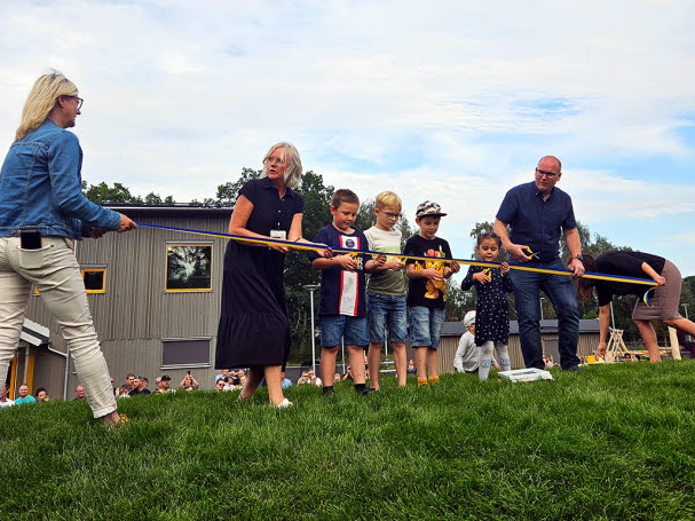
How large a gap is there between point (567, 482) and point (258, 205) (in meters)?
3.14

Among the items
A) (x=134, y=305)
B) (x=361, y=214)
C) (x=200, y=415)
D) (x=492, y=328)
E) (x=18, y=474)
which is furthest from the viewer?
(x=361, y=214)

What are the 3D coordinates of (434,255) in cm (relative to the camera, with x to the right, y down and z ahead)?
(101, -5, 626)

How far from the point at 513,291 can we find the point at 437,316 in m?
0.94

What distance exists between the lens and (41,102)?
3726 millimetres

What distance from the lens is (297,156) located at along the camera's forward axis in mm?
4814

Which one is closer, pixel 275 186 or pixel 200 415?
pixel 200 415

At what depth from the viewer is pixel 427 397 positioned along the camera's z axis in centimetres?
422

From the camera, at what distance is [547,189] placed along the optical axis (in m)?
6.15

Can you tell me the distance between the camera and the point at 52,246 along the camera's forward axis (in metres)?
3.55

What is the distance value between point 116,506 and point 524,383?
11.8 ft

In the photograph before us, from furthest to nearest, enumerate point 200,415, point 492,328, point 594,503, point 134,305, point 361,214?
point 361,214, point 134,305, point 492,328, point 200,415, point 594,503

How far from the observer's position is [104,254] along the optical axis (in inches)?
875

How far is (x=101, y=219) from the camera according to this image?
3.74 metres

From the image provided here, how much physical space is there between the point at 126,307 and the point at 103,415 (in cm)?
1983

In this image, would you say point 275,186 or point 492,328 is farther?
point 492,328

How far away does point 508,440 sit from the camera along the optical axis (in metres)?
2.83

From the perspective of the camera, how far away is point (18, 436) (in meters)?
3.57

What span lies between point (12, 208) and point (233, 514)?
2.51 m

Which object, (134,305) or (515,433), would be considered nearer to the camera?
(515,433)

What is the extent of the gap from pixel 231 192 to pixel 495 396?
182ft

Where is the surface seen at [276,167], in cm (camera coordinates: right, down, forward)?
(-61, -80, 466)

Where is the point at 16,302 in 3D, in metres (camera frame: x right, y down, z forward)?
(-2.18, 0.28, 3.59)
